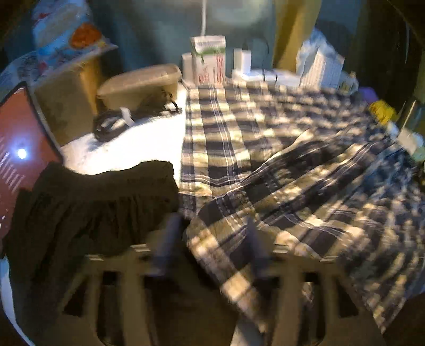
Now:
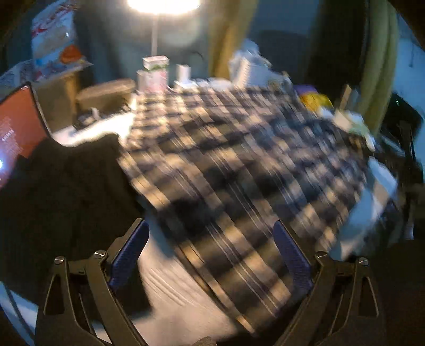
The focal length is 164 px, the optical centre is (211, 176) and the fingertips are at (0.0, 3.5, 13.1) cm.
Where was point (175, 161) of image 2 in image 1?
[284, 238]
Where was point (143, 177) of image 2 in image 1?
[239, 276]
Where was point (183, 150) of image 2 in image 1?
[287, 209]
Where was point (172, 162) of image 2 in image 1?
[279, 240]
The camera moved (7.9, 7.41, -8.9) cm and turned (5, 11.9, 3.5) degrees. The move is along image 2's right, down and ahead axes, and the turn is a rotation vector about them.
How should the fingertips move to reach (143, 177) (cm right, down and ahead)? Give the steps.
Match in image 1: (239, 276)
Lens distortion: too large to triangulate
Estimated depth ≈ 17.7 cm
Right of the camera ≈ -7.7 cm
Down from the camera ≈ 0.1 cm
From the fingertips = (right, down, depth) − fingertips = (-7.7, 0.1, 17.7) − (0.0, 3.5, 13.1) = (-7.7, -3.4, 4.6) cm
Would closing now pinch that exact spot? no
